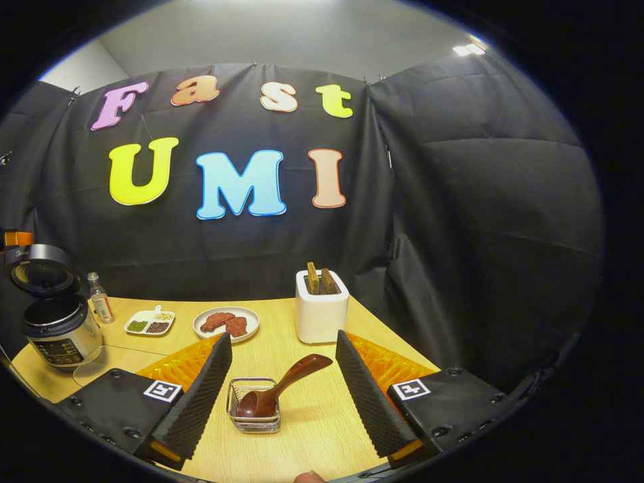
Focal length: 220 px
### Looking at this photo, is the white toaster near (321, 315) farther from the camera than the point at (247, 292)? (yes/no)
No.

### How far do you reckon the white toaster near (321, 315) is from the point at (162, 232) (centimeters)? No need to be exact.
Around 72 cm.

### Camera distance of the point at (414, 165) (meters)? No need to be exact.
Around 0.86 m.

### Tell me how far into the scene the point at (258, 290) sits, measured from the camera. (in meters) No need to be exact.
Around 0.88 m.

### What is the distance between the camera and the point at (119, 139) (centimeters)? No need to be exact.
Around 53 cm.

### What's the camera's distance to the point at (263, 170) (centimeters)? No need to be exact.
Around 84 cm.

